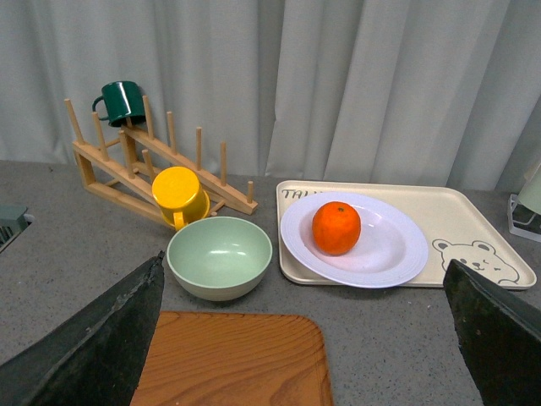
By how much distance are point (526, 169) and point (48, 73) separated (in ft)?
3.282

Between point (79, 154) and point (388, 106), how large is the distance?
1.889ft

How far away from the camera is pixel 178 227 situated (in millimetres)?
476

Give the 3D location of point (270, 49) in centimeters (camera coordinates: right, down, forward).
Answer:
(0.2, -28.5, 60.4)

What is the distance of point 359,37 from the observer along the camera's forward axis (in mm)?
558

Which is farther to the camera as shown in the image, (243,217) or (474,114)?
(474,114)

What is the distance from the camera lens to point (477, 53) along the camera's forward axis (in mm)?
589

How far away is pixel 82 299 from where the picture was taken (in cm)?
43.0

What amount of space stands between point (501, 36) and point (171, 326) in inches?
28.22

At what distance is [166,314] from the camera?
0.405 m

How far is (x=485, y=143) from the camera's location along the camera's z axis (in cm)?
69.2

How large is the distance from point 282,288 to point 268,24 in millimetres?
445

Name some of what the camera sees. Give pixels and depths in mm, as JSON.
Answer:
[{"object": "wooden rack", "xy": [159, 146], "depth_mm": 633}]

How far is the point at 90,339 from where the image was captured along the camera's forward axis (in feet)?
0.217

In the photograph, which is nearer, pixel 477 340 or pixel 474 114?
pixel 477 340

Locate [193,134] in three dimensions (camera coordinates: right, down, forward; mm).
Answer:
(-155, -148, 680)

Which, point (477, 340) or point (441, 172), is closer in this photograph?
point (477, 340)

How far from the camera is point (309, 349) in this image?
379 mm
